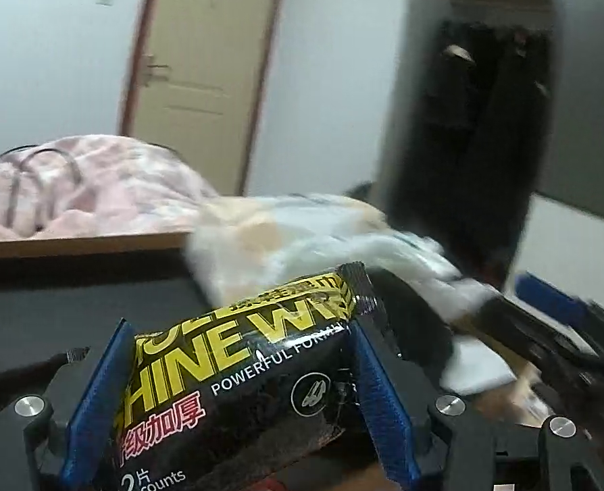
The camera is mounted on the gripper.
the surface at column 429, row 321-to-cardboard box located at column 72, row 244 depth gap (millimeters) = 59
Euclidean distance the surface at column 429, row 321 to the surface at column 317, row 95 (millimeters) = 2242
viewer distance to the surface at column 39, row 90 (millimeters) = 1678
depth at the surface at column 83, row 431 (millimeters) = 70
closest between the surface at column 346, row 13 and the surface at column 353, row 202 = surface at column 353, row 202
estimated depth of the surface at column 317, row 95 (millimeters) = 2266
the surface at column 268, row 391 distance from viewpoint (millimeters) = 103
